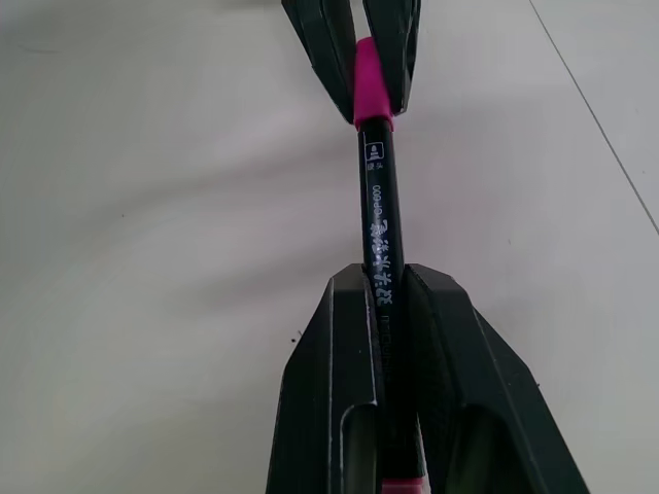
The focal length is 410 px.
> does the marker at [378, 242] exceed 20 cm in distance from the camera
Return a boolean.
False
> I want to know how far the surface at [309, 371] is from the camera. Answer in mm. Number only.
62
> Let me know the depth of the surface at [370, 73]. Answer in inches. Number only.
4.5
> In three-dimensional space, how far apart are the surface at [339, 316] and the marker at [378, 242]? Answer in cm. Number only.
2.9
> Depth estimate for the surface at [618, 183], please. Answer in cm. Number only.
24.6
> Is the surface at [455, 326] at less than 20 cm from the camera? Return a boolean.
True
